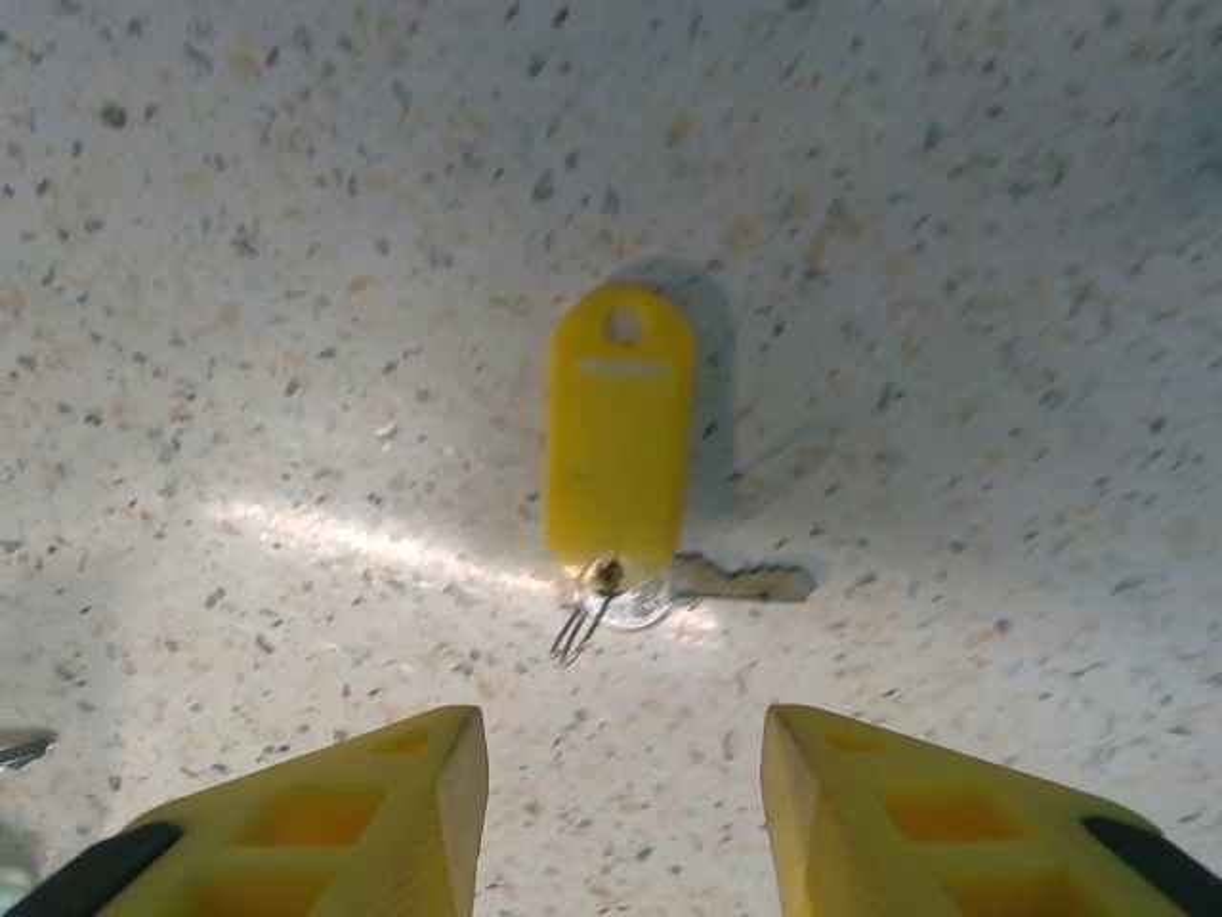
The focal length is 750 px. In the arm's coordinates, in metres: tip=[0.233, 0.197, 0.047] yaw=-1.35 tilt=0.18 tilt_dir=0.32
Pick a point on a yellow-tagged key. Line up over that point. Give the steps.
Yellow-tagged key: pixel (615, 457)
Where the gripper would land: (627, 608)
Offset right in the picture ≈ -0.001 m
Offset up in the picture ≈ 0.029 m
Picture right, in the arm's axes = (cos(yaw), sin(yaw)) = (cos(-1.35), sin(-1.35)) = (0.219, -0.976)
Picture up, in the arm's axes = (-sin(yaw), cos(yaw)) = (0.976, 0.219)
Move = offset right × picture right + offset up × picture up = -0.001 × (0.219, -0.976) + 0.029 × (0.976, 0.219) = (0.028, 0.007) m
Target = tip + move = (0.233, 0.197) + (0.028, 0.007) = (0.261, 0.204) m
Length of the move = √(0.028² + 0.007²) = 0.029 m
Lined up to begin with (within 0.02 m)? 0.029 ≥ 0.02, so no
